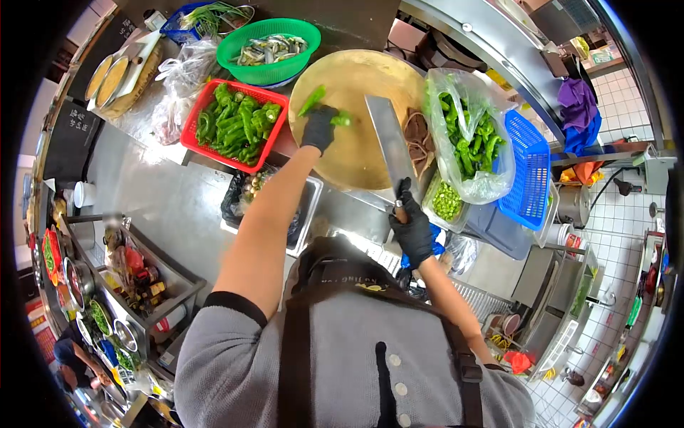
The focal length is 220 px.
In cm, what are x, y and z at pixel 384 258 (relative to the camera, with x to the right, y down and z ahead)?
(24.4, 26.6, 145.1)

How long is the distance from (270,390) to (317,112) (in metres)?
0.516

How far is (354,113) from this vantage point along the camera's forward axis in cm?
52.8

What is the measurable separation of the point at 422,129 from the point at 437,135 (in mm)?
73

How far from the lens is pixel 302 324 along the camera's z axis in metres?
0.198

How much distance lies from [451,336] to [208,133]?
29.28 inches

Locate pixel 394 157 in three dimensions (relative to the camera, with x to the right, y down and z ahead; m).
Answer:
(0.099, -0.133, 0.454)

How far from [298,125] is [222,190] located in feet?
3.531

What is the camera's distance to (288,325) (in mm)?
194

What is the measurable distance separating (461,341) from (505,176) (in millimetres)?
493

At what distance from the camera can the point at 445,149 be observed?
47.1 cm

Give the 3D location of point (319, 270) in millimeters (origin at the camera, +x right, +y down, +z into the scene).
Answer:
(-69, 123, 513)

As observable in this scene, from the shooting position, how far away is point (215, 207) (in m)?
1.318

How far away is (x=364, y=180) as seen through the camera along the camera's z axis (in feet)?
1.830

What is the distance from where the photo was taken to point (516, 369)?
4.101ft

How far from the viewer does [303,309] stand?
221 mm

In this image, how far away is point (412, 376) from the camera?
0.151 meters

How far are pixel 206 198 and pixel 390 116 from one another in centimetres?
141.0
